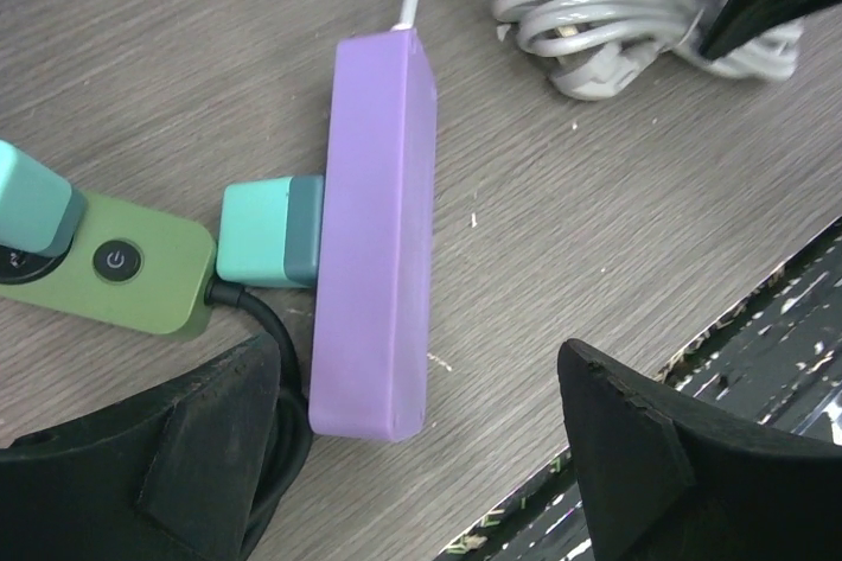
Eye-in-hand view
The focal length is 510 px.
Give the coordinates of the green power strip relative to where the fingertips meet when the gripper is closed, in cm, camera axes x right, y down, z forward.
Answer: (-10.5, -2.2, 3.7)
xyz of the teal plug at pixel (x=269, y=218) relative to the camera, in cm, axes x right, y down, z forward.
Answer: (-5.9, -2.6, 19.5)
